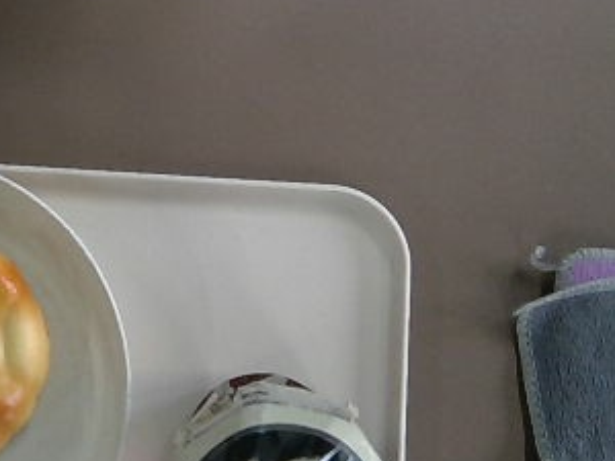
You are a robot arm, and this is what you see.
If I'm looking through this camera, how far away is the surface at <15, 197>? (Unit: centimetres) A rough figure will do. about 38 cm
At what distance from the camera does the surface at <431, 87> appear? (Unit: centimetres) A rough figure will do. about 43 cm
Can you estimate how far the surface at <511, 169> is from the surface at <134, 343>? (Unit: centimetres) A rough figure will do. about 18 cm
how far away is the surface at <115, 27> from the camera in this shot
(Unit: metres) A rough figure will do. about 0.42 m
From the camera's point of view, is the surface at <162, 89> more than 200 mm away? yep
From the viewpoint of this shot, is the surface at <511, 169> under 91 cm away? yep
